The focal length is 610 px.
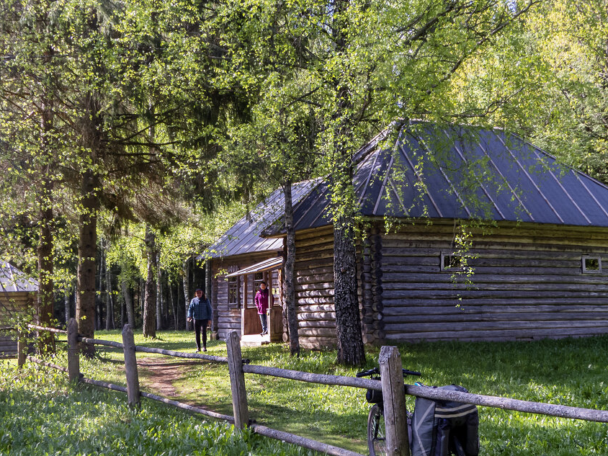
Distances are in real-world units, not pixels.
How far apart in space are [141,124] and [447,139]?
732 cm

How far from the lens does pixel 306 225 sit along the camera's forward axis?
55.2 feet

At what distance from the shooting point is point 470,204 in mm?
15830

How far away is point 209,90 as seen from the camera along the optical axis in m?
13.8

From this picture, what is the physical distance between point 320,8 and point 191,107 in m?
3.62

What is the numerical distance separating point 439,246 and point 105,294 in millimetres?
42295

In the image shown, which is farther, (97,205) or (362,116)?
(97,205)

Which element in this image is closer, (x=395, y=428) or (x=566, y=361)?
(x=395, y=428)

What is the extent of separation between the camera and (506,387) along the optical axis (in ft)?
33.5

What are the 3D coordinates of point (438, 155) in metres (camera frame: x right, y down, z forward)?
(3.50, -1.89, 15.92)

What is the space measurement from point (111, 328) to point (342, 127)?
1721 inches

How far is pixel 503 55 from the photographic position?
11397 mm

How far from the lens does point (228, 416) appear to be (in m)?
7.42

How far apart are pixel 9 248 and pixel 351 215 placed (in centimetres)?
632

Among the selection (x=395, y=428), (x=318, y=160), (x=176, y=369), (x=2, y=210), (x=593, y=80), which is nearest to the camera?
(x=395, y=428)

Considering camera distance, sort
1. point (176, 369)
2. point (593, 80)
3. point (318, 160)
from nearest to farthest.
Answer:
1. point (318, 160)
2. point (176, 369)
3. point (593, 80)

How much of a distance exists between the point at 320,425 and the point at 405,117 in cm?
571

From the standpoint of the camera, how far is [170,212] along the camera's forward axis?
16190 millimetres

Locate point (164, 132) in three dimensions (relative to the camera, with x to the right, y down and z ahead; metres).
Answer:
(-3.65, -2.49, 16.06)

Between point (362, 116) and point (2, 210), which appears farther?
point (362, 116)

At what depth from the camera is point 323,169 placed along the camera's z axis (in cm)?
1183

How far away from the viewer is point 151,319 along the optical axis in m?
29.5

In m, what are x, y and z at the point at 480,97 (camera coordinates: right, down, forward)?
(3.82, -2.82, 13.20)
